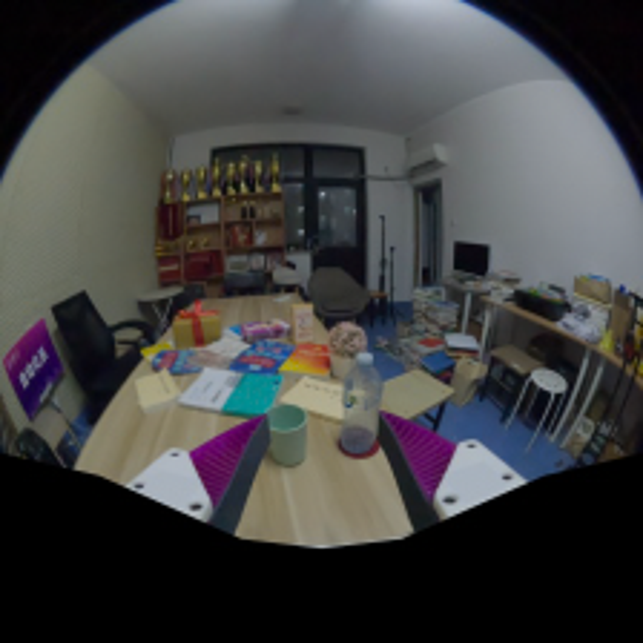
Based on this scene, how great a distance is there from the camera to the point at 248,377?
707 mm

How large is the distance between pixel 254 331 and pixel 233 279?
5.196 feet

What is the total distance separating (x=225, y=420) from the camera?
538mm

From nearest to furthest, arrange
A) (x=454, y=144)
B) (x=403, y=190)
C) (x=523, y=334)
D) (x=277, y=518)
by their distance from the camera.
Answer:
(x=277, y=518), (x=523, y=334), (x=454, y=144), (x=403, y=190)

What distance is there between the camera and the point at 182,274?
298.6 centimetres

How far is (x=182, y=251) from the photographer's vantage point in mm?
2896

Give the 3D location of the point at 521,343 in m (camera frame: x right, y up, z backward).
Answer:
(1.893, -0.219, -1.824)

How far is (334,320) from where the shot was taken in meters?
2.697

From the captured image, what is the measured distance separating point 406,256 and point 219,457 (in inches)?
166.62

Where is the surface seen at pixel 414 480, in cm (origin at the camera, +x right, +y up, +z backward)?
(3.6, -6.3, -7.8)

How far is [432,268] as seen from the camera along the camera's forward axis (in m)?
3.728

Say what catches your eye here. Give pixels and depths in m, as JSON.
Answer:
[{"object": "table", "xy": [311, 495], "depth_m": 0.356}]

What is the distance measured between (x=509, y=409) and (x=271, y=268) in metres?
3.153

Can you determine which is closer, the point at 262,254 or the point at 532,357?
the point at 532,357

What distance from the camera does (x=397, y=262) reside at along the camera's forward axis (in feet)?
12.851

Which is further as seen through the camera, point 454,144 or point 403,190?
point 403,190

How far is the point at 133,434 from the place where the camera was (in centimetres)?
42.5

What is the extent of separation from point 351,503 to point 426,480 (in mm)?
360
